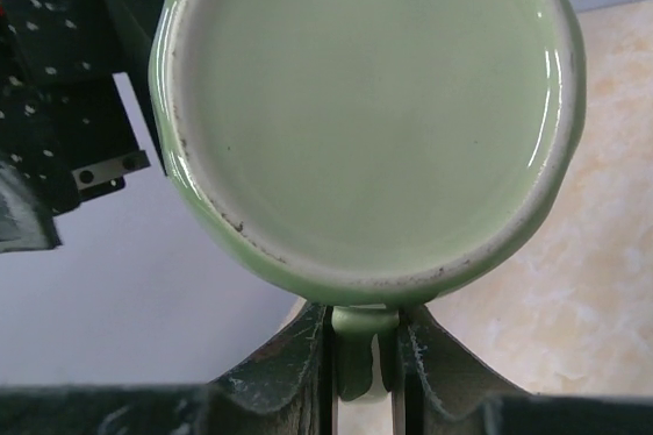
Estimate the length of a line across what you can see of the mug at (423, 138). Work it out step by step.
Real size ≈ 8.2 cm
Edge pixels: (160, 138), (579, 138)
Apparent size = 579 - 160 = 419 px
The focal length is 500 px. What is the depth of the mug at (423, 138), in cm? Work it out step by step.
Distance from the camera = focal length × real size / apparent size = 500 × 8.2 / 419 = 9.8 cm
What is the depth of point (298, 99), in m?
0.098
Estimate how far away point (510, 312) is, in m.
0.454
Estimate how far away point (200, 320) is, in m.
0.754
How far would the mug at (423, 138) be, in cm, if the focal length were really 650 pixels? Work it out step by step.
Distance from the camera = focal length × real size / apparent size = 650 × 8.2 / 419 = 12.7 cm
